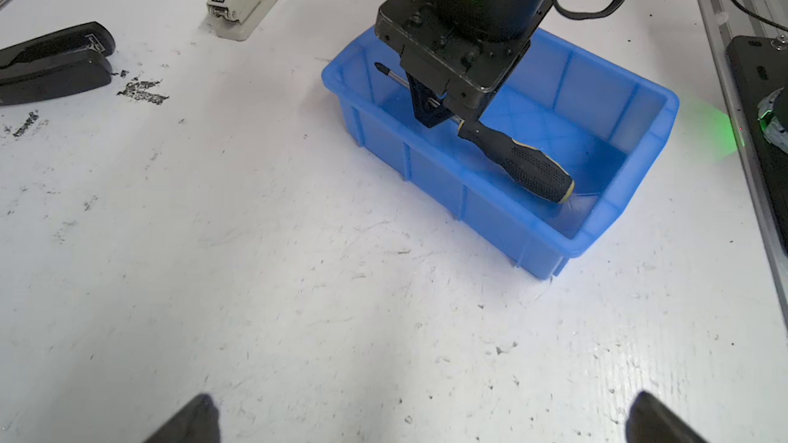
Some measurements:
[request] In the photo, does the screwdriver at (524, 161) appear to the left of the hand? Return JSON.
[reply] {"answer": false}
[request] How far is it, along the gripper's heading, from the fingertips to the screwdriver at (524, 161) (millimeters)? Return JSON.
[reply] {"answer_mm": 185}
